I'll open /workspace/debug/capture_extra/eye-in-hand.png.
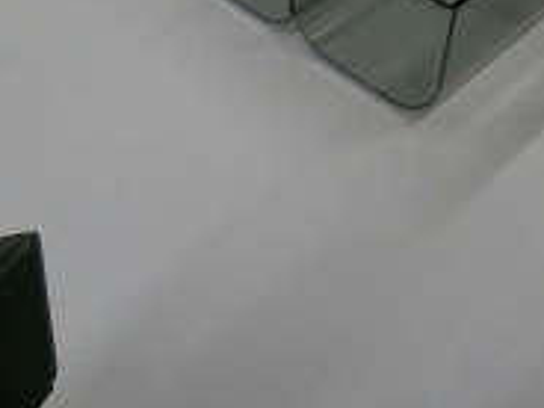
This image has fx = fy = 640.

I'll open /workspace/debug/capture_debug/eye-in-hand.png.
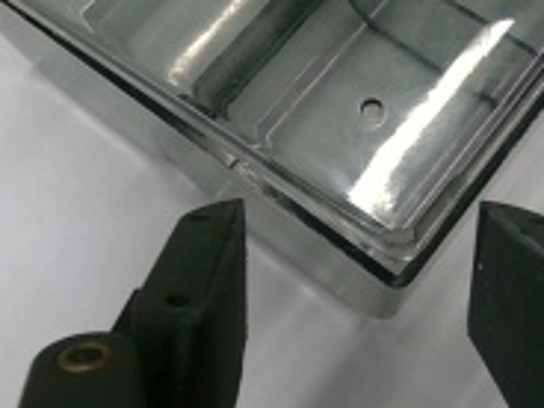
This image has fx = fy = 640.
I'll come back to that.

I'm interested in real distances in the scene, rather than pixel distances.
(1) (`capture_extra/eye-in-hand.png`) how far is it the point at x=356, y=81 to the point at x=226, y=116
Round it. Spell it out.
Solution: two inches
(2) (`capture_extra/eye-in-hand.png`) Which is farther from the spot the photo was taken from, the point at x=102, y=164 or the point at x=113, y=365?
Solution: the point at x=102, y=164
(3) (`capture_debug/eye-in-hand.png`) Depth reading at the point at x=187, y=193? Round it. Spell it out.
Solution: six inches
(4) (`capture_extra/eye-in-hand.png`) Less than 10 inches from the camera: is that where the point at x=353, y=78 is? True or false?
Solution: true
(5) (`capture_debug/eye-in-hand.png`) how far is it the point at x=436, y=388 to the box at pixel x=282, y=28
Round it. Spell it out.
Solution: four inches
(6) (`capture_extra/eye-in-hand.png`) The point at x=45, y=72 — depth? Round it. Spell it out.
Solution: nine inches
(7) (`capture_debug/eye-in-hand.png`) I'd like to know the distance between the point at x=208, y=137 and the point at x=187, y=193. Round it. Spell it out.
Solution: two inches
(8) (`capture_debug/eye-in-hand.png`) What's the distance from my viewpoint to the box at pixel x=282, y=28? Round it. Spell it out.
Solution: seven inches
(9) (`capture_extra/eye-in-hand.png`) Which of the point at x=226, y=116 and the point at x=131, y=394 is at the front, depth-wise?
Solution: the point at x=131, y=394
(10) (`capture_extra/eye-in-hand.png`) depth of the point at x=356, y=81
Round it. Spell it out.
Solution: nine inches
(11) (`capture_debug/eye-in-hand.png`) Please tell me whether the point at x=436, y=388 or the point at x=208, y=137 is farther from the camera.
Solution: the point at x=436, y=388
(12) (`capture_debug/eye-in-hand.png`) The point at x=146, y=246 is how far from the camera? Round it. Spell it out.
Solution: six inches
